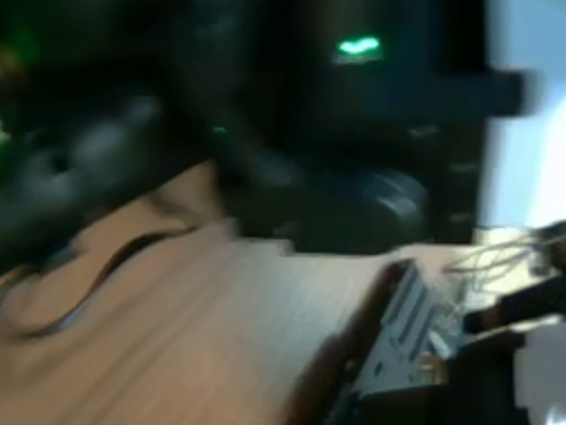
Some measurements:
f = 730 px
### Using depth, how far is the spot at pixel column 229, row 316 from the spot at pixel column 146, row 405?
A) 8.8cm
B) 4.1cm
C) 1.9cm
A

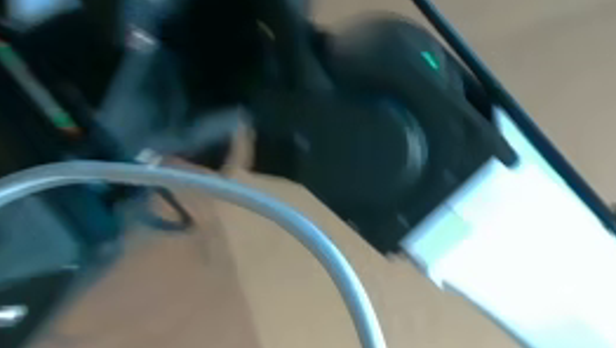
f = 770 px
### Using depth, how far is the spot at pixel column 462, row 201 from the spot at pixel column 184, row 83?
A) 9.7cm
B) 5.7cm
A

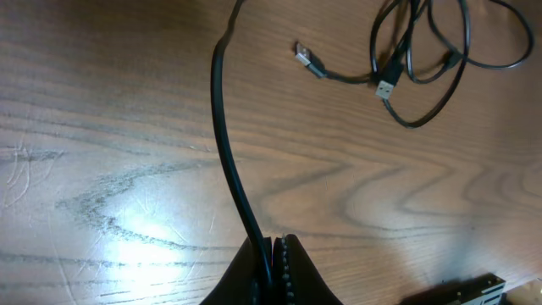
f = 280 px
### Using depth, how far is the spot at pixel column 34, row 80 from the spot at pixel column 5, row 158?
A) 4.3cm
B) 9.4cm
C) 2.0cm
A

